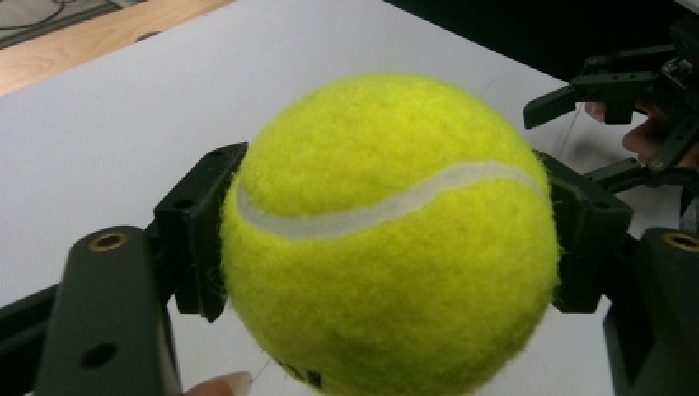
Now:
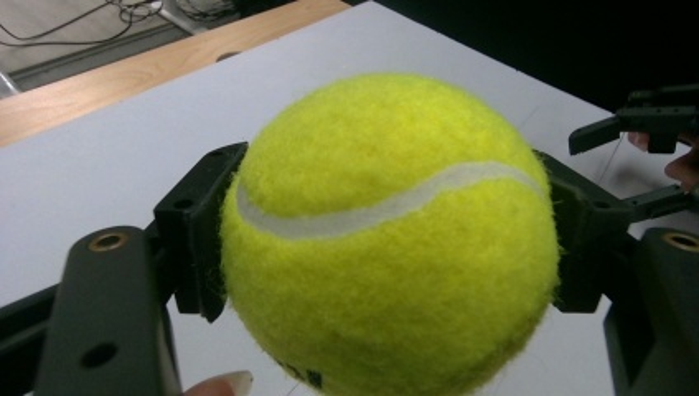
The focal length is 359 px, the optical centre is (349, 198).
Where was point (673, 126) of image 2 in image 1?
[629, 94]
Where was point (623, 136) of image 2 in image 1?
[580, 106]
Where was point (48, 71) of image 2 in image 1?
out of view
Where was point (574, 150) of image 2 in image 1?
[530, 124]
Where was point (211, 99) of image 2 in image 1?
[124, 87]
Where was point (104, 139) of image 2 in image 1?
out of view
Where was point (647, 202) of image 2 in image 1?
[606, 179]
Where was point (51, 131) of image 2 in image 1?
out of view
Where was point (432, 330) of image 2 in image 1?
moved
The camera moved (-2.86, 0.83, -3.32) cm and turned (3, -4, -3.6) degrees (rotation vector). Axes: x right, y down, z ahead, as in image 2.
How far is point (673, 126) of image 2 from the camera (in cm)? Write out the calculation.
In image 1: (629, 94)
Lens distortion: small
Without the rotation = (629, 94) rotated by (-3, 4, 3.6) degrees = (673, 128)
Shift in y = 128 - 126 = 2 px, too small to triangulate
Estimated depth ≈ 28.3 cm
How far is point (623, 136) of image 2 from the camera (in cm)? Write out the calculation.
In image 1: (580, 106)
Lens distortion: small
Without the rotation = (580, 106) rotated by (-3, 4, 3.6) degrees = (619, 138)
Shift in x = 619 - 623 = -4 px, too small to triangulate
Estimated depth ≈ 40.6 cm
